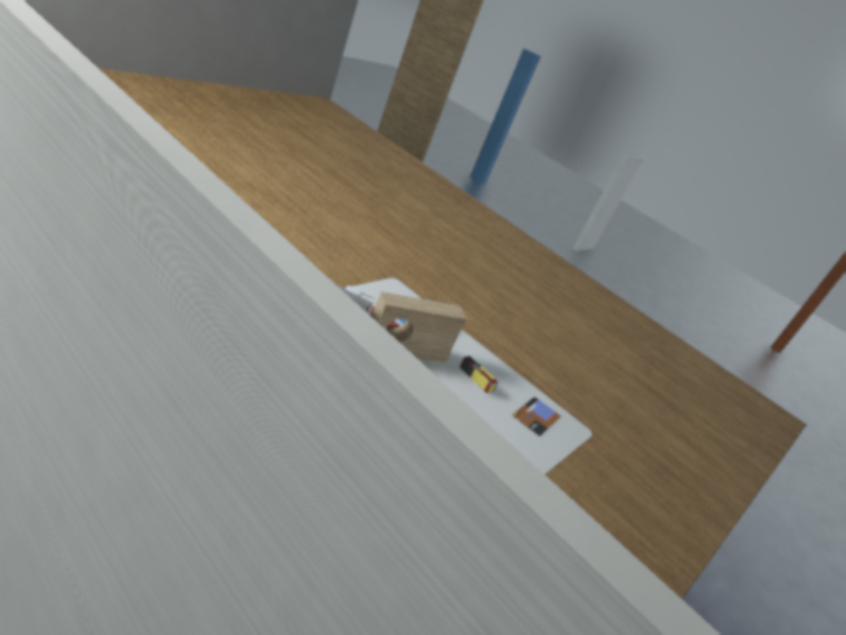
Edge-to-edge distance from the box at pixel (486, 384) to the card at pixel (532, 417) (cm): 4.7
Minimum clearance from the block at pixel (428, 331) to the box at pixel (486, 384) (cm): 2.1
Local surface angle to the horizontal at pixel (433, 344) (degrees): 90
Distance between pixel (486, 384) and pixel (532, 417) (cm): 8.7
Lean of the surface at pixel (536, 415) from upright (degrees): 90
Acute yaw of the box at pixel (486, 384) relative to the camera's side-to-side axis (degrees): 48
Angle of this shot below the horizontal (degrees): 29
